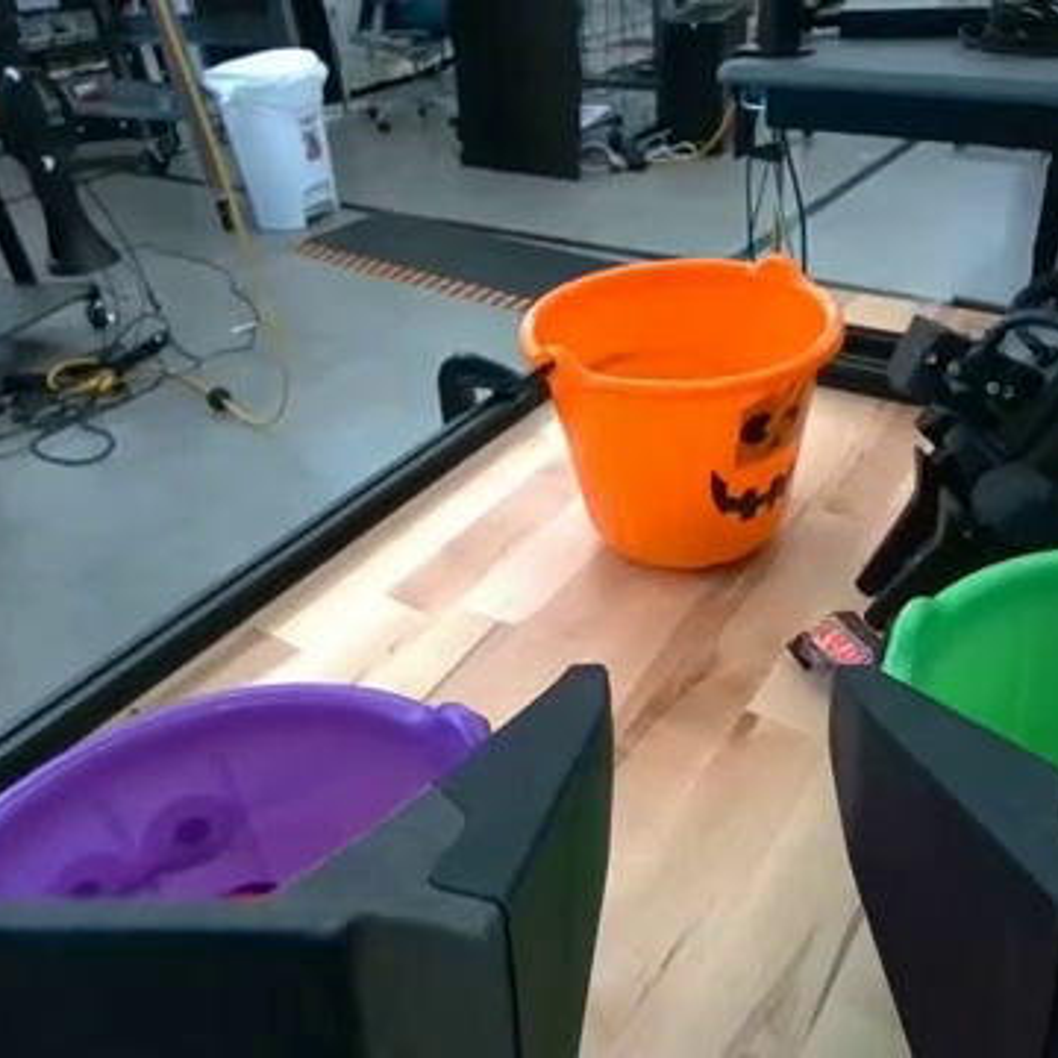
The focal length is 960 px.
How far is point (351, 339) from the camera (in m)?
2.982
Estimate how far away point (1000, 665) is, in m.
0.323
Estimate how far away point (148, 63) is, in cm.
448.6
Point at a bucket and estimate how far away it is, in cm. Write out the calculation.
Location: (683, 348)
Opposite edges: (654, 262), (764, 541)
Apparent span = √((764 - 654)² + (541 - 262)²) = 300 px
Actual span ≈ 17.8 cm
Distance = focal length · actual span / apparent span = 960 · 17.8 / 300 = 57.0 cm
